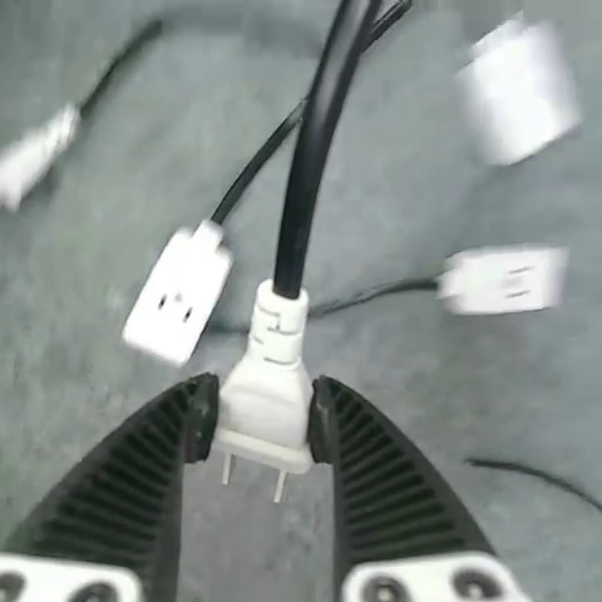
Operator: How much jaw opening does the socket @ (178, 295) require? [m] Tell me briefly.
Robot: Around 0.030 m, I'd say.
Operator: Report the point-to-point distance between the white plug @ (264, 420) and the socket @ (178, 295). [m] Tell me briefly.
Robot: Straight line: 0.121 m.
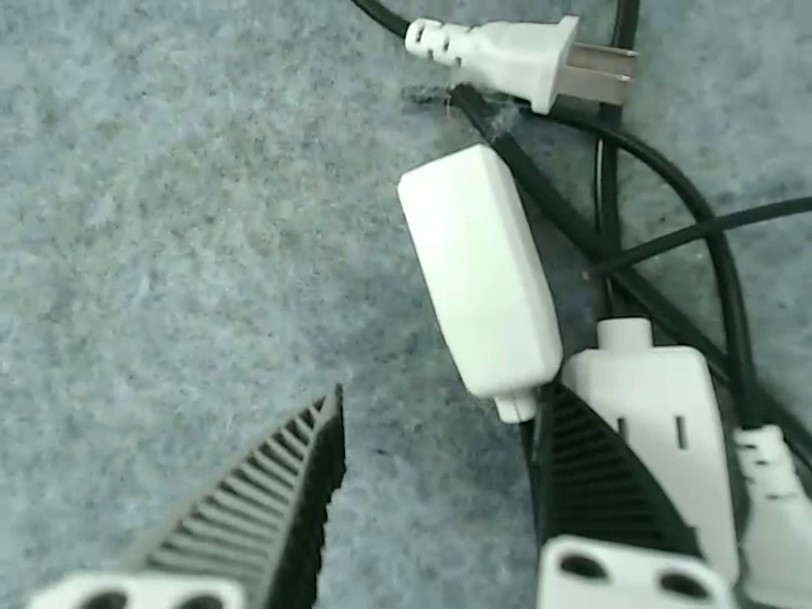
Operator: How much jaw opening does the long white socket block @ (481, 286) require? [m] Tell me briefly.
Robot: Around 0.023 m, I'd say.
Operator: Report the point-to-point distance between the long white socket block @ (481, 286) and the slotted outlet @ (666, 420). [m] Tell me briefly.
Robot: Straight line: 0.049 m.
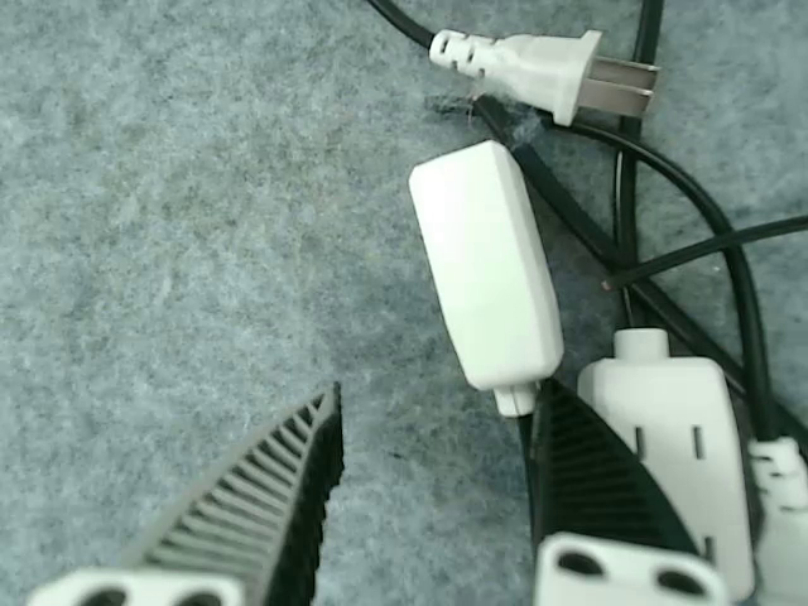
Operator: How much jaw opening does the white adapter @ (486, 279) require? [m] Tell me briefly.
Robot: Around 0.024 m, I'd say.
